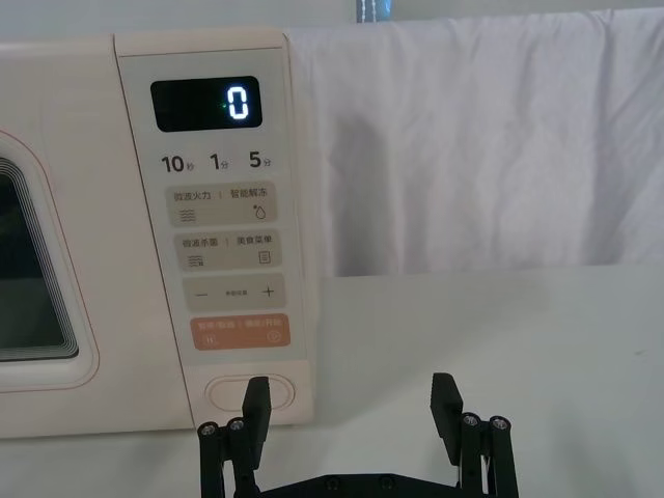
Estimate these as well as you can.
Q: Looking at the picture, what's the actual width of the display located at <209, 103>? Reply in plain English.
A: Approximately 2.3 cm.
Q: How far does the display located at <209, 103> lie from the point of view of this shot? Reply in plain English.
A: Somewhere near 20.0 cm.
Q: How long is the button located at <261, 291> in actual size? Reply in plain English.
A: 5.7 cm, roughly.
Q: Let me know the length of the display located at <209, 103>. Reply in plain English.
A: Somewhere around 5.2 cm.
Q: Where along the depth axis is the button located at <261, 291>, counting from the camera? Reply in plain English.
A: Somewhere near 23.8 cm.
